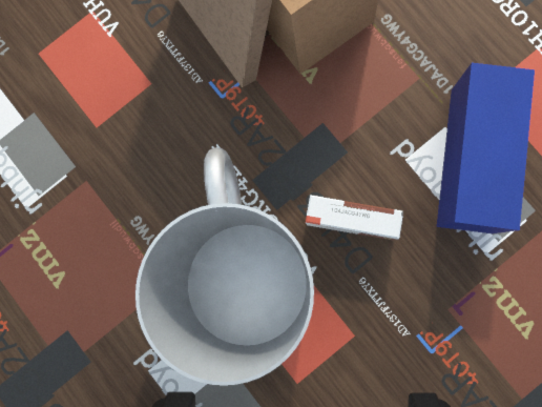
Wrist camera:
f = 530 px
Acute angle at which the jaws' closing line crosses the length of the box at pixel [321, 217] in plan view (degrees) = 10 deg
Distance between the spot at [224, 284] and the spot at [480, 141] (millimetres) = 159 mm
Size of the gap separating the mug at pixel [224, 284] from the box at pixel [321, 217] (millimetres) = 10 mm
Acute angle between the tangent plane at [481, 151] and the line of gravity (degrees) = 90 deg
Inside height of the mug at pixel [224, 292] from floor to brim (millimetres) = 67 mm
